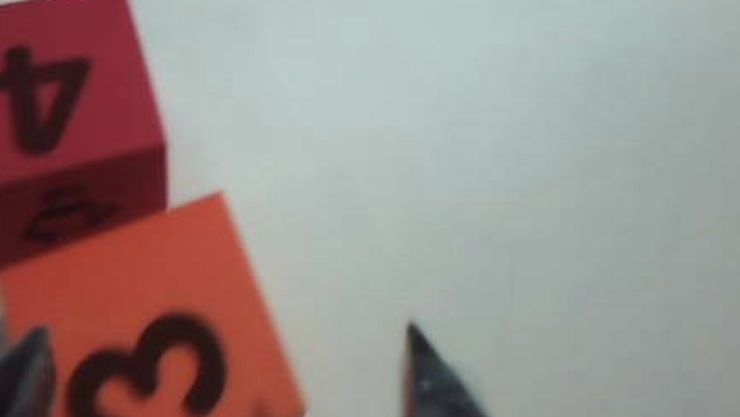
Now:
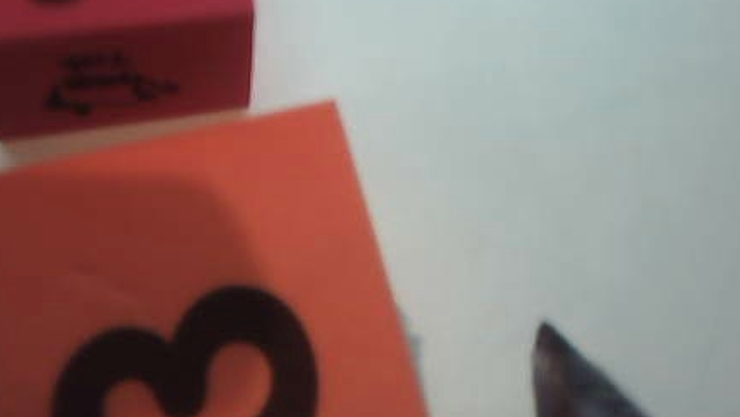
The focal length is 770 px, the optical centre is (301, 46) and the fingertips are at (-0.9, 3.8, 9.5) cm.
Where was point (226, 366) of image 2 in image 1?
[168, 362]
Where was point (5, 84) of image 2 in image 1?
[3, 219]
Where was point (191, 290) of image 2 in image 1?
[143, 319]
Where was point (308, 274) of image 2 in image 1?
[213, 299]
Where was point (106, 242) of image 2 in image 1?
[88, 297]
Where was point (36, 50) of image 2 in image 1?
[28, 187]
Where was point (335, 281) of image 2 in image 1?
[230, 300]
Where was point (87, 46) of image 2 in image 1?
[62, 180]
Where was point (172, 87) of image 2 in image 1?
[113, 208]
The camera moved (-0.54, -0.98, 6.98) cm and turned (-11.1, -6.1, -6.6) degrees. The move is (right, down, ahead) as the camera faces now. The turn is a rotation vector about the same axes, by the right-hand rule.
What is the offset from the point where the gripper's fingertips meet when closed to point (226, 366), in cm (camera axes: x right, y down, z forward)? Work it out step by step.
Same point in image 1: (168, 362)
Lens distortion: small
With the camera's turn undone = (168, 362) rotated by (11.1, 6.1, 6.6) degrees = (232, 184)
Shift in y = 184 - 366 = -182 px
Pixels from centre = 184 - 46 = 138 px
Depth = (focal length × move down - pixels from centre × move ahead) / shift = (770 × (-0.98) - 138 × 6.98) / (-182) = (-754.6 - 963.24) / (-182) = -1717.84 / (-182) = 9.4 cm
Right of the camera = (x - centre x) × depth / focal length = (226 - 301) × 9.4 / 770 = -0.9 cm
Down from the camera = (y - centre y) × depth / focal length = (366 - 46) × 9.4 / 770 = 3.9 cm
Offset = (right, down, depth) - fingertips = (-0.9, 3.9, 9.4) - (-0.9, 3.8, 9.5) = (0.0, 0.1, -0.1) cm
Would the fingertips close on that exact spot? yes
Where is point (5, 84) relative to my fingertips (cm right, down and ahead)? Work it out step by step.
Same point in image 1: (3, 219)
Lens distortion: small
With the camera's turn undone = (3, 219) rotated by (11.1, 6.1, 6.6) degrees = (90, 35)
Shift in x = 90 - 5 = 85 px
Pixels from centre = 90 - 301 = -211 px
Depth = (focal length × move right - pixels from centre × move ahead) / shift = (770 × (-0.54) - (-211) × 6.98) / 85 = (-415.8 - (-1472.78)) / 85 = 1056.98 / 85 = 12.4 cm
Right of the camera = (x - centre x) × depth / focal length = (5 - 301) × 12.4 / 770 = -4.8 cm
Down from the camera = (y - centre y) × depth / focal length = (84 - 46) × 12.4 / 770 = 0.6 cm
Offset = (right, down, depth) - fingertips = (-4.8, 0.6, 12.4) - (-0.9, 3.8, 9.5) = (-3.9, -3.2, 2.9) cm
Would the fingertips close on that exact spot? no
